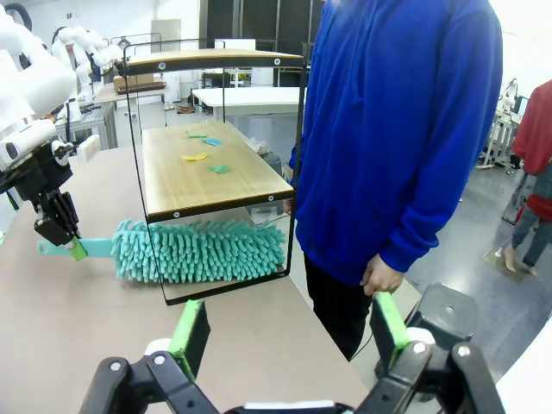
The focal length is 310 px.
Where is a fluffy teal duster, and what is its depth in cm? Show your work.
Pixel: (203, 250)
Edge pixels: (198, 221), (198, 282)
Size in the image = 282 - 221 = 61 px
Real size ≈ 9.9 cm
Distance from the camera = focal length * real size / size in the image = 310 * 9.9 / 61 = 50.3 cm
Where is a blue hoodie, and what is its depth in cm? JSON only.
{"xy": [397, 129], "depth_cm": 44.0}
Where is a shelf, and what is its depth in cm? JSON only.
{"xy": [177, 185], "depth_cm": 43.2}
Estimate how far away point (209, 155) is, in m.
0.54
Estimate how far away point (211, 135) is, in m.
0.64
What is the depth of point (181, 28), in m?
5.20
